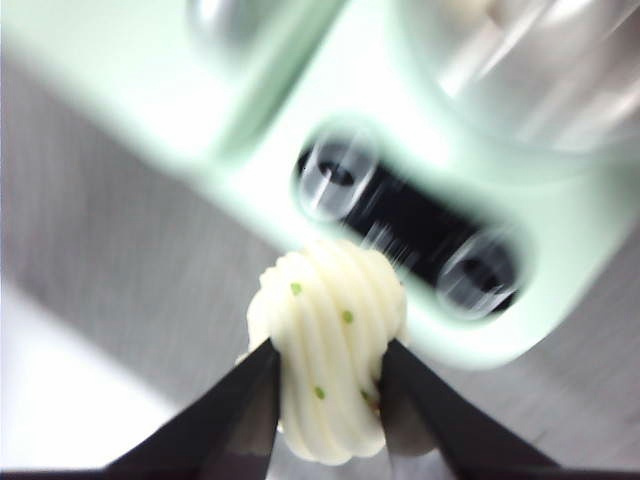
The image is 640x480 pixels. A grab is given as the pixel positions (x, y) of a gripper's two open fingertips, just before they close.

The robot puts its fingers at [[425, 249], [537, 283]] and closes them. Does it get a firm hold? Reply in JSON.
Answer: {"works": true}

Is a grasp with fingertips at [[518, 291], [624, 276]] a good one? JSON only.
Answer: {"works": false, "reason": "finger_hits_object"}

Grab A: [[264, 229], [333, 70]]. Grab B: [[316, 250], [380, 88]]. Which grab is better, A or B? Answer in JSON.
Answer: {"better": "B", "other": "slips"}

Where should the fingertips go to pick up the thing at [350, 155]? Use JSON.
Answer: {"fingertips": [[289, 152], [392, 188]]}

